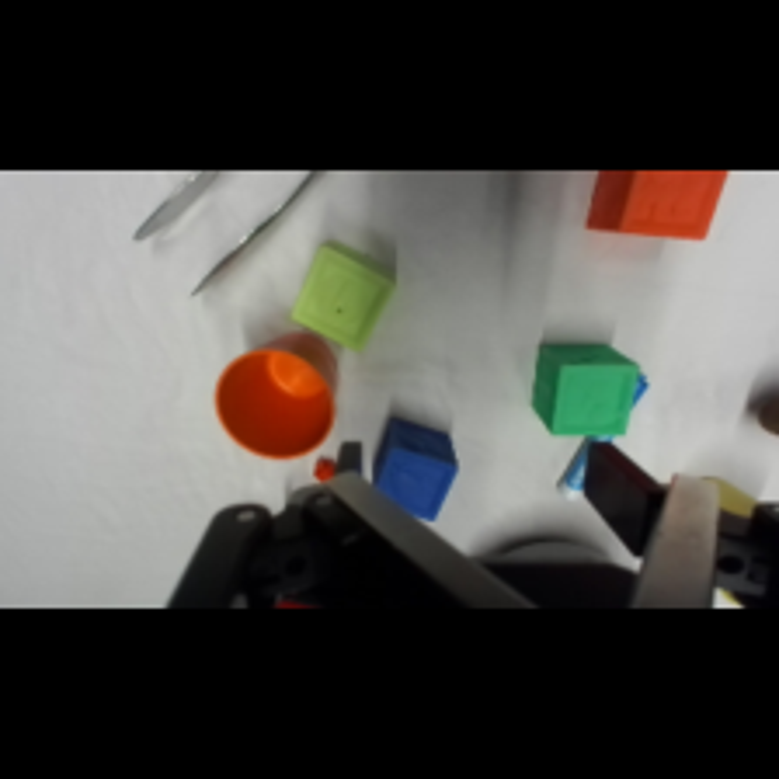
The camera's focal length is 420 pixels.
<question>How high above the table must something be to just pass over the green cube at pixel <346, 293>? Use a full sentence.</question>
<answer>Measured up from the table, the highest point of the green cube at pixel <346, 293> is at 4.9 cm.</answer>
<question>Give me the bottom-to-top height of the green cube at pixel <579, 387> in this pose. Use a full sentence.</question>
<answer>In this pose, the height of the green cube at pixel <579, 387> is 5.0 cm.</answer>
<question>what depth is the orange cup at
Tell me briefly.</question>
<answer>The orange cup sits 33.4 cm from the camera.</answer>
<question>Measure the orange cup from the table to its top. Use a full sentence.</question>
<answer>In this pose, the height of the orange cup is 7.9 cm.</answer>
